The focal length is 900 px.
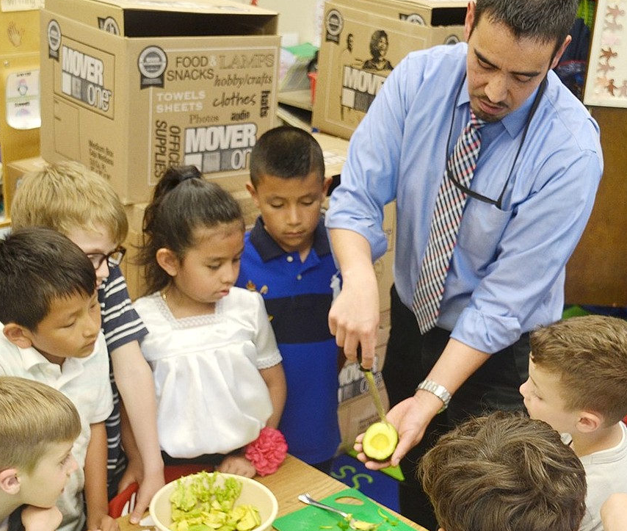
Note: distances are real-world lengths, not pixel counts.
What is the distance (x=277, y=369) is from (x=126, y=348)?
418mm

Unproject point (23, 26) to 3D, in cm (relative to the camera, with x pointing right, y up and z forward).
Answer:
(-127, 104, 394)

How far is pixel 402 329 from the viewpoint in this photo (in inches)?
93.9

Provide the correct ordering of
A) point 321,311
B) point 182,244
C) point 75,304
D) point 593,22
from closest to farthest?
point 75,304 < point 182,244 < point 321,311 < point 593,22

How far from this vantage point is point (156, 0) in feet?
8.69

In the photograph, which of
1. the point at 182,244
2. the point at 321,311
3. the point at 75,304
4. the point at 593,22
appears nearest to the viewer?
the point at 75,304

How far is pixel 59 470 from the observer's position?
1543mm

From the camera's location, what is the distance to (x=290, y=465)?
78.7 inches

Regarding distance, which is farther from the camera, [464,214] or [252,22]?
[252,22]

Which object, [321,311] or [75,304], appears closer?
[75,304]

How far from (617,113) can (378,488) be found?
238cm

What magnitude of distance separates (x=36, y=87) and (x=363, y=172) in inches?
91.4

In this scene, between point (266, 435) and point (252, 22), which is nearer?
point (266, 435)

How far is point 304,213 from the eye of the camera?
2.33 m

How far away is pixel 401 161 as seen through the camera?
220 centimetres

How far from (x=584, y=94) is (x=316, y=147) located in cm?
259

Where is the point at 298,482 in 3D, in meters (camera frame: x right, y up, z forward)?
(-0.03, -0.47, 1.93)

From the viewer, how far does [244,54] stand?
2.69m

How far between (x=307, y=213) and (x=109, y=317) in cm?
62

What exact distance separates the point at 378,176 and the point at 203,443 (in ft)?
2.47

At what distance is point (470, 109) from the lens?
6.86 feet

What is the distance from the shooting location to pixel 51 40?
282cm

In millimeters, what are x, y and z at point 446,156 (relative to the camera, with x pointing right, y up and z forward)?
(310, 254, 2135)
